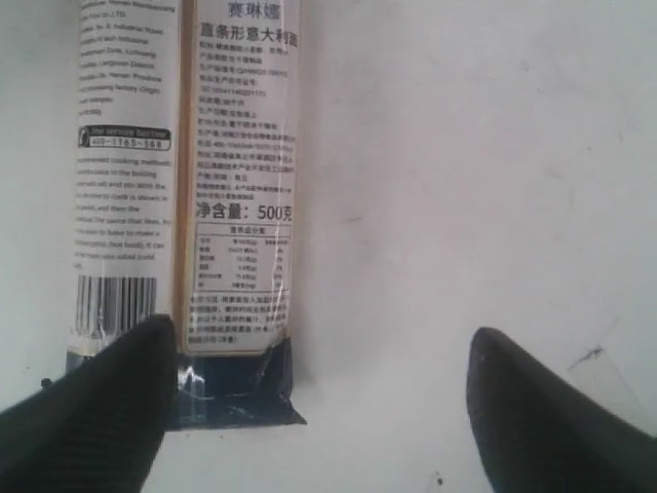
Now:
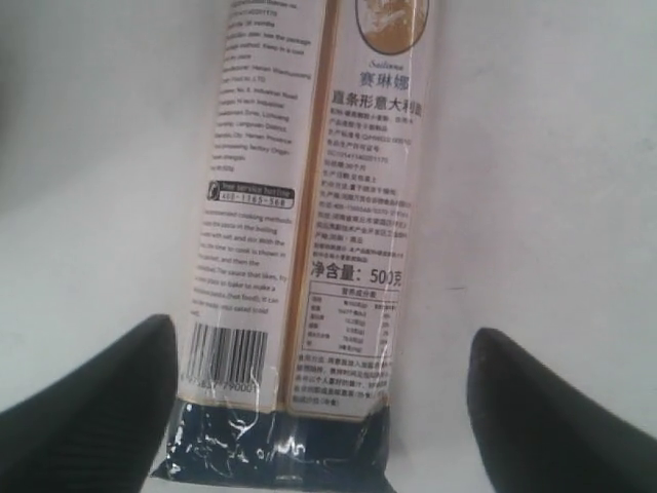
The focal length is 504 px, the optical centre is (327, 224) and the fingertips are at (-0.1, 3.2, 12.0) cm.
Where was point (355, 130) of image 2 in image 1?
[229, 64]
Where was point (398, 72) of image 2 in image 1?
[267, 1]
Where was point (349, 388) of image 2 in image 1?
[246, 324]
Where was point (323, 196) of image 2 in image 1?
[202, 135]
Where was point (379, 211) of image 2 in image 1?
[261, 146]
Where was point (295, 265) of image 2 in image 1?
[178, 208]
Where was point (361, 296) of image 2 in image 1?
[251, 233]
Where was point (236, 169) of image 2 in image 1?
[103, 111]
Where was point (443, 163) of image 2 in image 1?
[330, 96]
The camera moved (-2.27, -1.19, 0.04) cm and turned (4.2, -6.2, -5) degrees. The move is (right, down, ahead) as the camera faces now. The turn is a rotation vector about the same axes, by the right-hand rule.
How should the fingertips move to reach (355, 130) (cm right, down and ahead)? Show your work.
In image 1: (229, 64)
Lens distortion: small
With the camera's turn undone = (229, 64) rotated by (-4.2, 6.2, 5) degrees = (298, 100)
Disparity in x = 298 − 355 = -57 px
Pixels from centre = 298 − 327 = -29 px
Depth = (focal length × move right − pixels from centre × move ahead) / disparity = (504 × (-2.27) − (-29) × 0.04) / (-57) = (-1144.08 − (-1.16)) / (-57) = -1142.92 / (-57) = 20.1 cm
Right of the camera = (x − centre x) × depth / focal length = (355 − 327) × 20.1 / 504 = 1.1 cm
Down from the camera = (y − centre y) × depth / focal length = (130 − 224) × 20.1 / 504 = -3.7 cm
From the fingertips = (right, down, depth) − fingertips = (1.1, -3.7, 20.1) − (-0.1, 3.2, 12.0) = (1.2, -6.9, 8.1) cm
Between the fingers? no
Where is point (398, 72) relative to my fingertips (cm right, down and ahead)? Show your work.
In image 1: (267, 1)
Lens distortion: small
With the camera's turn undone = (267, 1) rotated by (-4.2, 6.2, 5) degrees = (340, 43)
Disparity in x = 340 − 398 = -58 px
Pixels from centre = 340 − 327 = 13 px
Depth = (focal length × move right − pixels from centre × move ahead) / disparity = (504 × (-2.27) − 13 × 0.04) / (-58) = (-1144.08 − 0.52) / (-58) = -1144.6 / (-58) = 19.7 cm
Right of the camera = (x − centre x) × depth / focal length = (398 − 327) × 19.7 / 504 = 2.8 cm
Down from the camera = (y − centre y) × depth / focal length = (72 − 224) × 19.7 / 504 = -5.9 cm
From the fingertips = (right, down, depth) − fingertips = (2.8, -5.9, 19.7) − (-0.1, 3.2, 12.0) = (2.9, -9.1, 7.7) cm
Between the fingers? no
